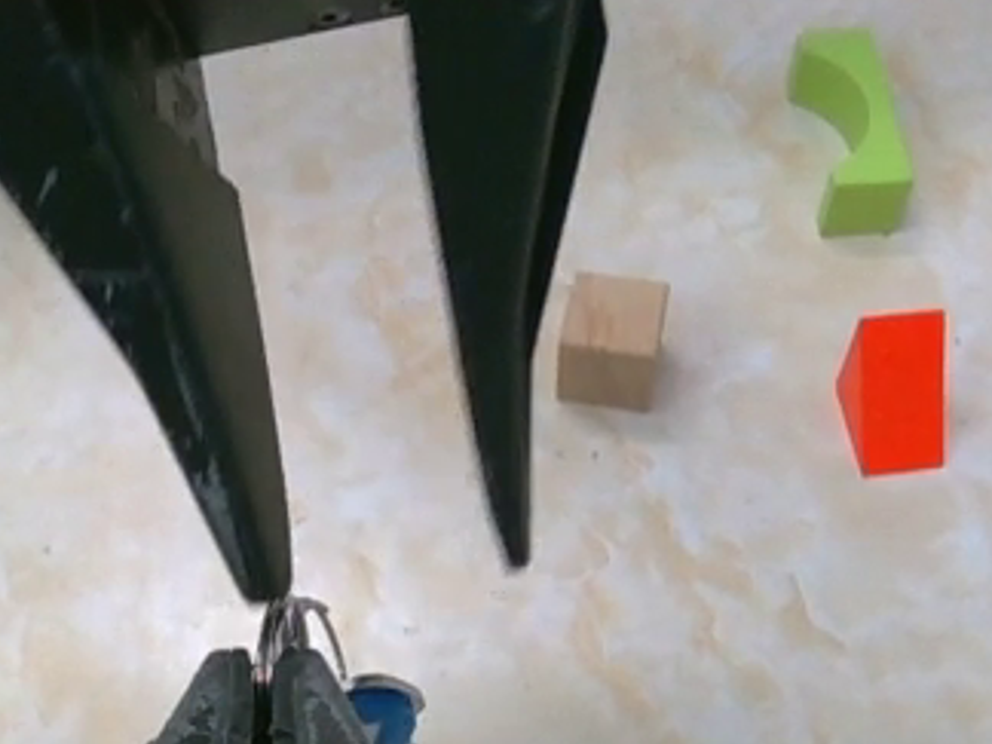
Q: How wide is the red block located at column 895, row 353 from the gripper's point of view? Report lengths in m.
A: 0.029
Q: I'd like the real length of the red block located at column 895, row 353, please. Report lengths in m.
A: 0.048
Q: Kindly provide the distance between the wooden cube located at column 616, row 307 and the red block located at column 895, row 353. Report lengths in m.
A: 0.083
Q: what depth is the wooden cube located at column 616, row 307 at
Report lengths in m.
A: 0.412
